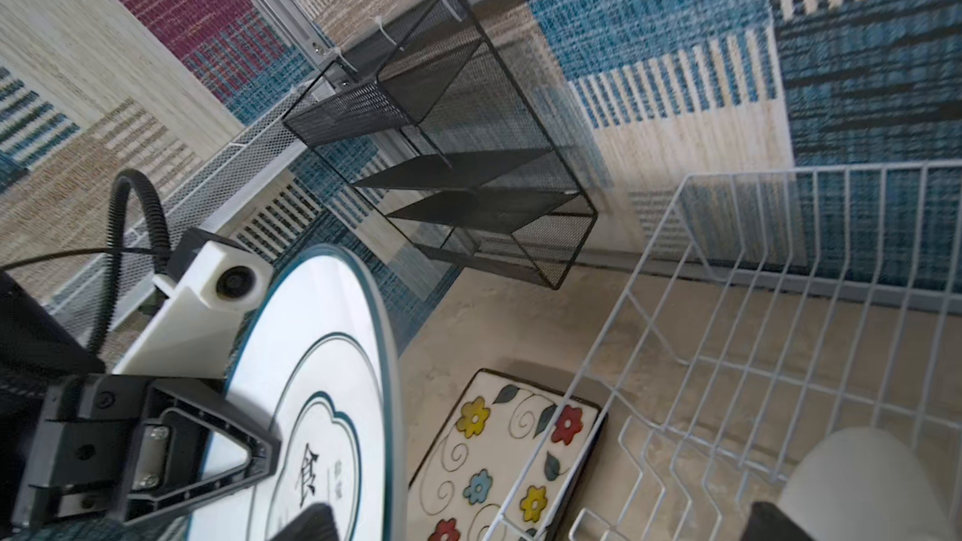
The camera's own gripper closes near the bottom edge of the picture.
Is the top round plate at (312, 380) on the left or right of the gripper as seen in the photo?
It's left for the top round plate at (312, 380).

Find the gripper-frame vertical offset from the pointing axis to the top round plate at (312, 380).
Move the gripper 3.3cm down.

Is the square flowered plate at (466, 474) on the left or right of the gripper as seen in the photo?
It's left for the square flowered plate at (466, 474).

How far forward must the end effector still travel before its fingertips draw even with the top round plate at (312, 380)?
The top round plate at (312, 380) is 9.3cm ahead.

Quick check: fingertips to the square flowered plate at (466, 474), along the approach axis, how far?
29.5cm more.

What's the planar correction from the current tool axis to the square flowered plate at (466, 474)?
It's 9.1cm to the left and 31.6cm down.

